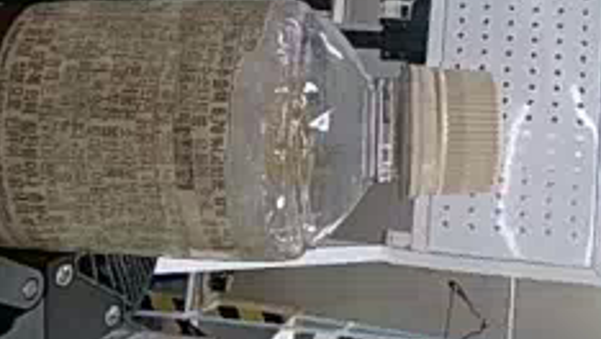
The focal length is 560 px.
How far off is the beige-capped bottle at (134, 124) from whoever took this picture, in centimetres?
10.7 centimetres or so.
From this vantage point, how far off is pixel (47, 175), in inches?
Depth: 4.4 inches.
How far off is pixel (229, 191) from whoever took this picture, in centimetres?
10.6 centimetres or so.
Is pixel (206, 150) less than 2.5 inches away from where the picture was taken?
No
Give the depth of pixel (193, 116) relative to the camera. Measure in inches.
Estimated at 4.1 inches.
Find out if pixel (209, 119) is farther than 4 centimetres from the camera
Yes
